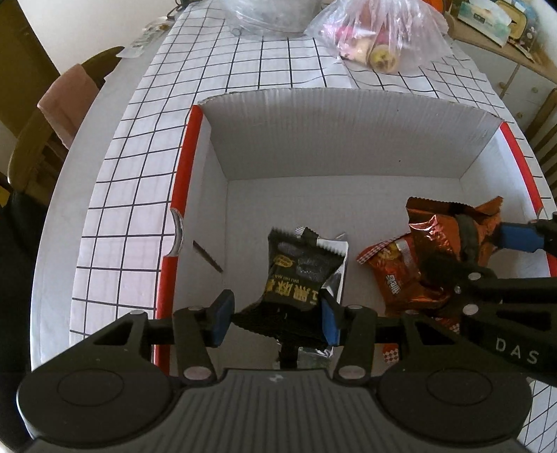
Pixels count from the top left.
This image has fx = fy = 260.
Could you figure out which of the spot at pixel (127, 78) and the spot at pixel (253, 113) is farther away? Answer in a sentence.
My answer is the spot at pixel (127, 78).
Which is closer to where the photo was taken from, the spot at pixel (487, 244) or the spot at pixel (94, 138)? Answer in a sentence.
The spot at pixel (487, 244) is nearer.
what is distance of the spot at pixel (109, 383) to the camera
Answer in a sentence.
The depth is 0.046 m.
